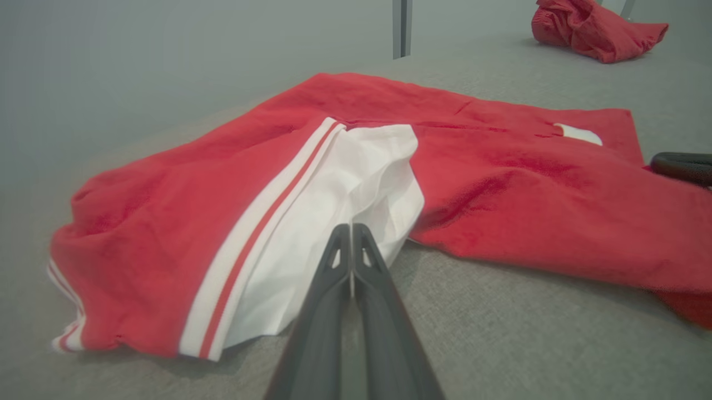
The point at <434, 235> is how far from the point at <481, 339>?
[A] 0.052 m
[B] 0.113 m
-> A
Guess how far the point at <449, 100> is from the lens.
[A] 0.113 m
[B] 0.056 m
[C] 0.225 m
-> C
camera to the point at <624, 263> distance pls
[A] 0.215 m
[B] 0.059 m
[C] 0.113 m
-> C
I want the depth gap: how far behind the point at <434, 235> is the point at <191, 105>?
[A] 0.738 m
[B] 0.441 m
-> B
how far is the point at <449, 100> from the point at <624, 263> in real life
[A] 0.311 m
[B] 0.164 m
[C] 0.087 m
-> B
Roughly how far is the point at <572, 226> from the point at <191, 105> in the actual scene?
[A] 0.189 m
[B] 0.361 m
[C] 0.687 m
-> C
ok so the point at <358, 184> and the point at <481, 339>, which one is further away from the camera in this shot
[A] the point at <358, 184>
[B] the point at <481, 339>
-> A
